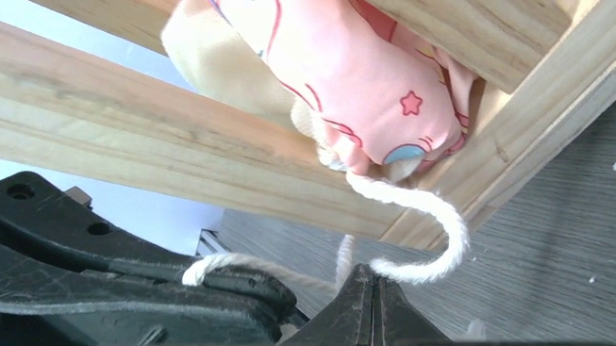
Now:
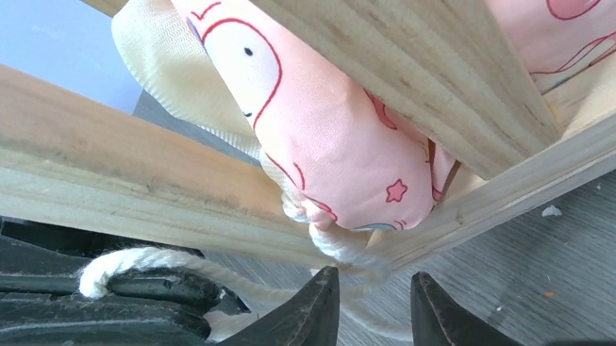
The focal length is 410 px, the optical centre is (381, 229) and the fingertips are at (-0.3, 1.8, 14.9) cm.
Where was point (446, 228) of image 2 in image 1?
[491, 170]
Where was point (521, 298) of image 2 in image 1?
[613, 261]
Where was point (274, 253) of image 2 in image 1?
[326, 218]
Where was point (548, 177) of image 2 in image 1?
[581, 82]
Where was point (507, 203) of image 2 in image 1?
[548, 125]
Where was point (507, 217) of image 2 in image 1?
[554, 148]
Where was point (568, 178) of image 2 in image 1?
[605, 80]
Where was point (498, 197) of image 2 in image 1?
[533, 117]
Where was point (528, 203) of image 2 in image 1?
[572, 123]
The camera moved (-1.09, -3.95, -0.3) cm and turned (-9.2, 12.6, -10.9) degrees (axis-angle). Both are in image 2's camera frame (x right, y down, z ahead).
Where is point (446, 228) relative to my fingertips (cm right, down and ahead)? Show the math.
In image 1: (491, 170)
Lens distortion: small
With the camera's turn undone = (491, 170) rotated by (9.2, -12.6, 10.9) degrees = (416, 118)
Shift in y = 118 - 228 = -110 px
Pixels from centre = 118 - 229 = -111 px
Depth = (focal length * move down - pixels from centre * move ahead) / shift = (410 * (-3.95) - (-111) * (-0.3)) / (-110) = (-1619.5 - 33.3) / (-110) = -1652.8 / (-110) = 15.0 cm
Right of the camera = (x - centre x) * depth / focal length = (446 - 381) * 15.0 / 410 = 2.4 cm
Down from the camera = (y - centre y) * depth / focal length = (228 - 229) * 15.0 / 410 = 0.0 cm
Offset = (right, down, depth) - fingertips = (2.4, 0.0, 15.0) - (-0.3, 1.8, 14.9) = (2.7, -1.8, 0.1) cm
Is that point where the fingertips would close? maybe
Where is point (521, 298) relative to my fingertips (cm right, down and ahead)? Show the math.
In image 1: (613, 261)
Lens distortion: small
With the camera's turn undone = (613, 261) rotated by (9.2, -12.6, 10.9) degrees = (502, 226)
Shift in y = 226 - 298 = -72 px
Pixels from centre = 226 - 229 = -3 px
Depth = (focal length * move down - pixels from centre * move ahead) / shift = (410 * (-3.95) - (-3) * (-0.3)) / (-72) = (-1619.5 - 0.9) / (-72) = -1620.4 / (-72) = 22.5 cm
Right of the camera = (x - centre x) * depth / focal length = (521 - 381) * 22.5 / 410 = 7.7 cm
Down from the camera = (y - centre y) * depth / focal length = (298 - 229) * 22.5 / 410 = 3.8 cm
Offset = (right, down, depth) - fingertips = (7.7, 3.8, 22.5) - (-0.3, 1.8, 14.9) = (8.0, 2.0, 7.6) cm
Is that point where the fingertips would close? no
